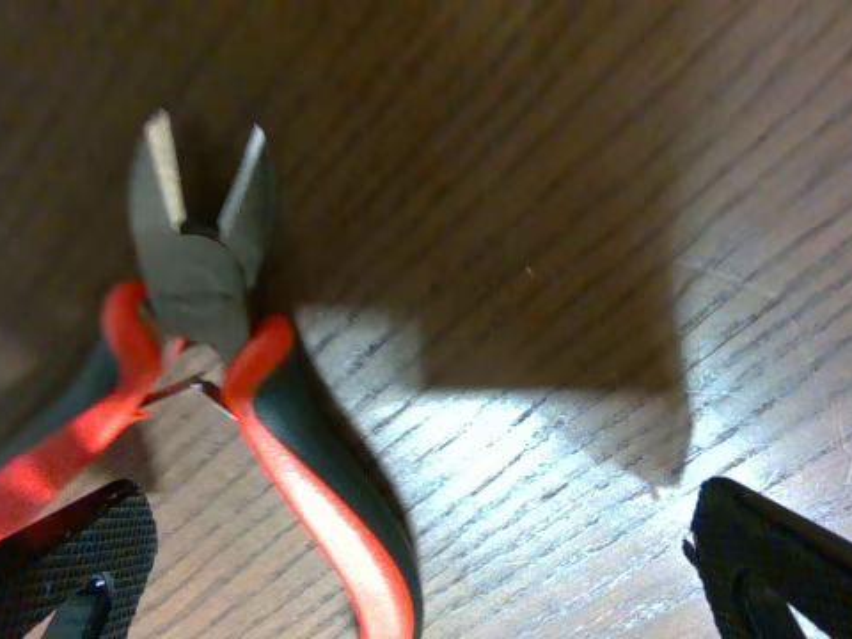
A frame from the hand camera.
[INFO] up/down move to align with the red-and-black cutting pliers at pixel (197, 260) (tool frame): up by 0.047m
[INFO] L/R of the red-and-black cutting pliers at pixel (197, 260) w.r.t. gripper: left
